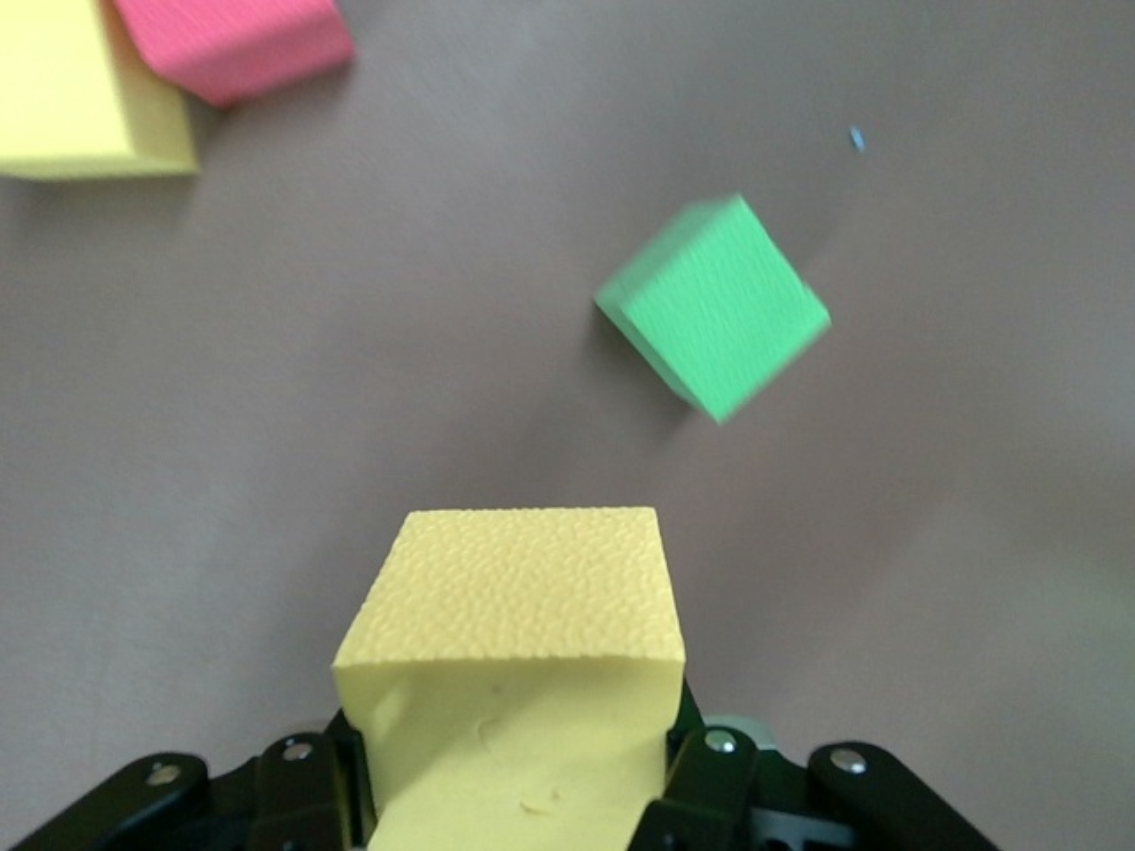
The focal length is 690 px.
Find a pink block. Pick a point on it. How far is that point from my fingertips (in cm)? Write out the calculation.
Where the fingertips would meet: pixel (526, 678), depth ≈ 16.4 cm
Pink block: pixel (226, 52), depth ≈ 22.2 cm
Ahead = object depth − fingertip depth = 22.2 − 16.4 = 5.8 cm
Right of the fingertips ≈ -10.2 cm
Down from the fingertips ≈ -18.3 cm
Distance = √(ahead² + right² + down²) = √(5.8² + (-10.2)² + (-18.3)²) = 21.7 cm
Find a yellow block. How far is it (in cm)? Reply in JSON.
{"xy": [89, 114], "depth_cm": 21.7}
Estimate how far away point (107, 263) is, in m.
0.277
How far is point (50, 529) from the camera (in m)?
0.302
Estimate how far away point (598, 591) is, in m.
0.130
